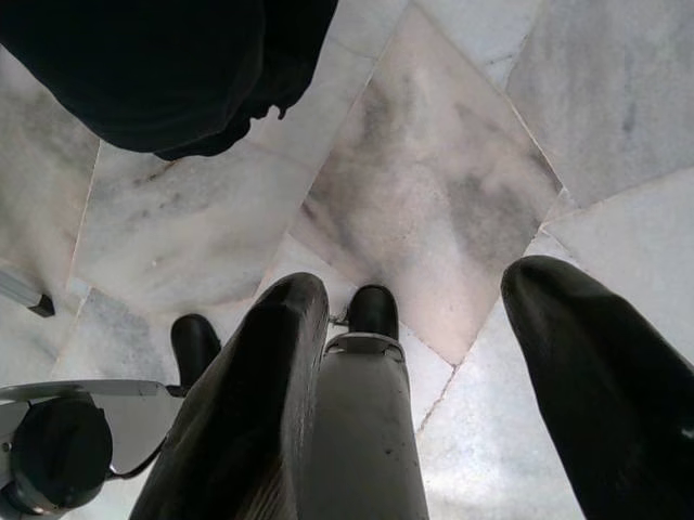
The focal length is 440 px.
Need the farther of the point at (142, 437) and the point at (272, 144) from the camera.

the point at (272, 144)

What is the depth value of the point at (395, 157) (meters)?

0.626 m

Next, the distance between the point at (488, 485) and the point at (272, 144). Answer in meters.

0.585 m

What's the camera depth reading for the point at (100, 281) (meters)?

0.676 m

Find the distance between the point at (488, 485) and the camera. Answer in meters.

0.631 m

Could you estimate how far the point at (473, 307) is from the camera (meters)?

0.621 m

